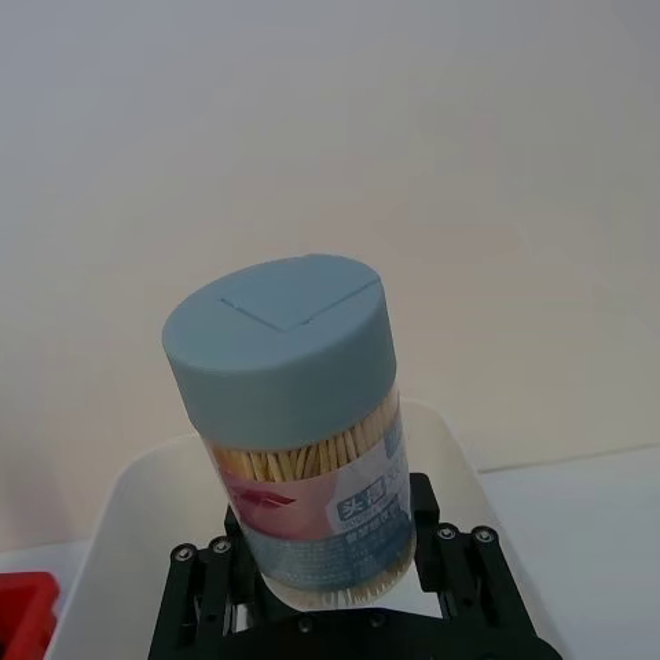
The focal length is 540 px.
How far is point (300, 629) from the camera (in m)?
0.110
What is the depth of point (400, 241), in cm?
33.2
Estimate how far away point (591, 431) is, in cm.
40.6
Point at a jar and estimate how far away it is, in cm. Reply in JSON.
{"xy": [279, 349], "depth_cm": 9.3}
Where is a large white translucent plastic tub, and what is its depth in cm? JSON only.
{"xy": [165, 502], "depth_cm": 33.7}
